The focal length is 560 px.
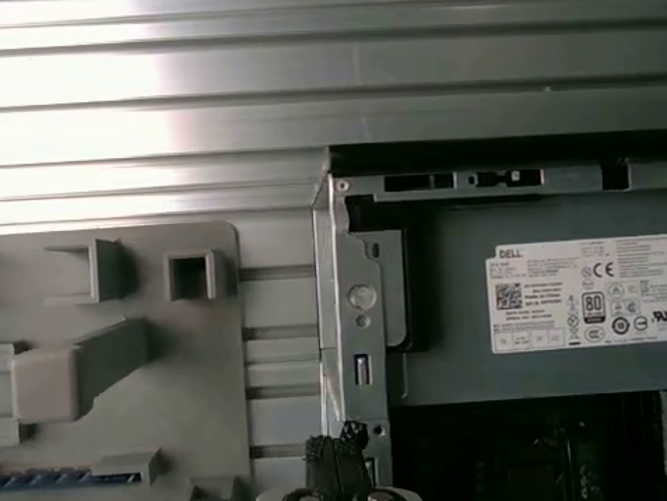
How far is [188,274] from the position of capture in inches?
13.60

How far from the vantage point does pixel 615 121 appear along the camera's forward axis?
392mm

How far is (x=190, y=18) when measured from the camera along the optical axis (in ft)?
1.22

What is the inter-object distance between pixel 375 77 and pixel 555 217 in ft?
0.64

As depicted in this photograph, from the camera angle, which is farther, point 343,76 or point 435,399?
point 343,76

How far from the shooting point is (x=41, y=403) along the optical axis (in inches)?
8.61

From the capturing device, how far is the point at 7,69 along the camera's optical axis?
0.36 meters

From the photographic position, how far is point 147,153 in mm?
367

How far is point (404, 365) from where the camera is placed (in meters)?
0.22

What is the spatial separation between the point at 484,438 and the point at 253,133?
0.25 metres

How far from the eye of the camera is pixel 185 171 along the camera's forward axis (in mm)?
368

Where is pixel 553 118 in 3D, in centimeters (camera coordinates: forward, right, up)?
(38.9, 15.1, 9.1)

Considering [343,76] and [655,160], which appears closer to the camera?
[655,160]

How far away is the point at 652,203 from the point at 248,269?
0.775ft

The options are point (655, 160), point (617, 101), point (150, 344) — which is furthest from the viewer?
point (617, 101)

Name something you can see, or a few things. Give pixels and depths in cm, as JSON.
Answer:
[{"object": "grey fixture", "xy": [202, 391], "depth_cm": 36.1}]

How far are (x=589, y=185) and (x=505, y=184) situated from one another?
3.3cm

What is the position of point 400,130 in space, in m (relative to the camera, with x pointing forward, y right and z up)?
(0.380, 0.045, 0.081)
